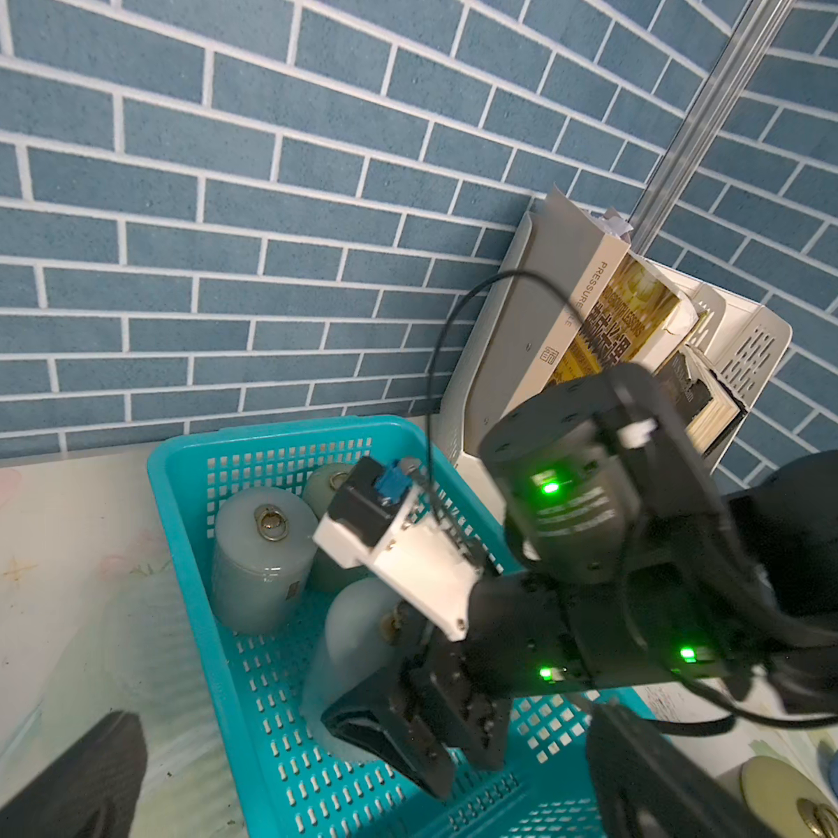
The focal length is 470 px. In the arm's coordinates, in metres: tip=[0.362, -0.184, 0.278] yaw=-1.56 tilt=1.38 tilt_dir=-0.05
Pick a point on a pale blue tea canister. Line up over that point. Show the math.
Pale blue tea canister: pixel (352, 646)
Spot straight below the gripper: below the picture
Gap right in the picture ≈ 0.038 m
Gap up in the picture ≈ 0.107 m
Picture right, in the arm's axes = (cos(yaw), sin(yaw)) = (cos(-1.56), sin(-1.56)) = (0.011, -1.000)
Picture up, in the arm's axes = (-sin(yaw), cos(yaw)) = (1.000, 0.011)
Move = gap right · picture right + gap up · picture up = 0.038 · (0.011, -1.000) + 0.107 · (1.000, 0.011) = (0.107, -0.037) m
Goal = tip + move = (0.362, -0.184) + (0.107, -0.037) = (0.469, -0.221) m
Length of the move = √(0.107² + (-0.037)²) = 0.113 m
Lined up before the move (within 0.02 m)? 0.113 ≥ 0.02, so no
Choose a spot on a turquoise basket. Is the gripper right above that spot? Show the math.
Turquoise basket: pixel (189, 465)
Spot straight below the gripper: below the picture
Gap right in the picture ≈ -0.093 m
Gap up in the picture ≈ 0.245 m
Picture right, in the arm's axes = (cos(yaw), sin(yaw)) = (cos(-1.56), sin(-1.56)) = (0.011, -1.000)
Picture up, in the arm's axes = (-sin(yaw), cos(yaw)) = (1.000, 0.011)
Move = gap right · picture right + gap up · picture up = -0.093 · (0.011, -1.000) + 0.245 · (1.000, 0.011) = (0.244, 0.096) m
Goal = tip + move = (0.362, -0.184) + (0.244, 0.096) = (0.606, -0.088) m
Length of the move = √(0.244² + 0.096²) = 0.262 m
Lined up (within 0.02 m)? 0.262 ≥ 0.02, so no
